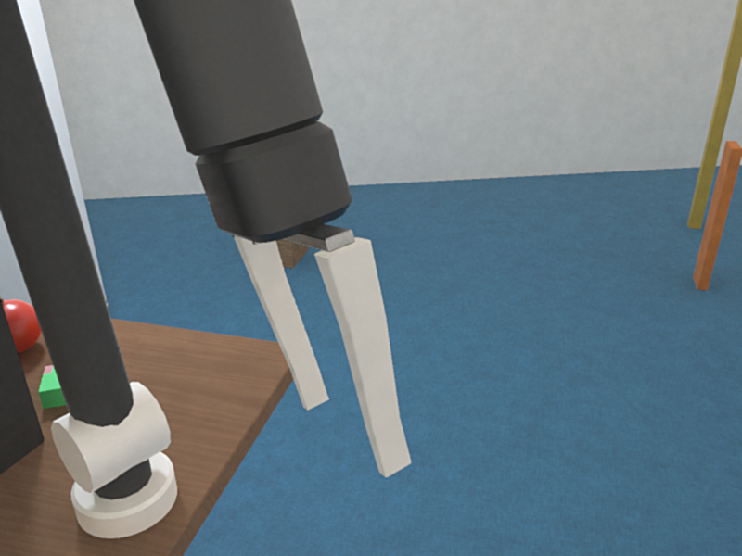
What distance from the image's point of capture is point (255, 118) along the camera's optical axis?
0.931 ft

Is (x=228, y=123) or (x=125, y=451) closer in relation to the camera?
(x=228, y=123)

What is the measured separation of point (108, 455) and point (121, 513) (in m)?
0.07

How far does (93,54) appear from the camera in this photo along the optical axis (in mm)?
3270

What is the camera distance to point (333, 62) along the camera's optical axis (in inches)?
135.28

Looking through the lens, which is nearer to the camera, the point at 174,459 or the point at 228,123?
the point at 228,123

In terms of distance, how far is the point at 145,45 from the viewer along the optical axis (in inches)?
129.26

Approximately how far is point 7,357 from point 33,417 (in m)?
0.09

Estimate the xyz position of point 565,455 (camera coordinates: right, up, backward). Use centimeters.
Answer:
(52.7, -48.1, -176.8)

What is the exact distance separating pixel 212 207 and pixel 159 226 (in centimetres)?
307.4

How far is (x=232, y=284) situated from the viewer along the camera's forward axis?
268.2cm

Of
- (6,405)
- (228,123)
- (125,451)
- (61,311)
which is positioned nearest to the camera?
(228,123)

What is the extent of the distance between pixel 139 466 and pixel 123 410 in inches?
2.77

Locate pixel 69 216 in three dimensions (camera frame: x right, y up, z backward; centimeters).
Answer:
(-26.4, 5.4, -57.0)

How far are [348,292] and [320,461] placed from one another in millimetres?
1565

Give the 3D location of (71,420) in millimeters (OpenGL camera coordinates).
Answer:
(-288, -137, -628)

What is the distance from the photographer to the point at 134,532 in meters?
0.66

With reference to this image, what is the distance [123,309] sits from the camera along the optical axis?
2507mm

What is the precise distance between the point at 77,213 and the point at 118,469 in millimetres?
251

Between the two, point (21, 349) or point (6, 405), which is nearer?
point (6, 405)

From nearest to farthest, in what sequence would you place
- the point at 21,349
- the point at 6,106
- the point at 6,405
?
the point at 6,106
the point at 6,405
the point at 21,349

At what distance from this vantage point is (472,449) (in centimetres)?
179.1

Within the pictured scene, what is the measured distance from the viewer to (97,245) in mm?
3047
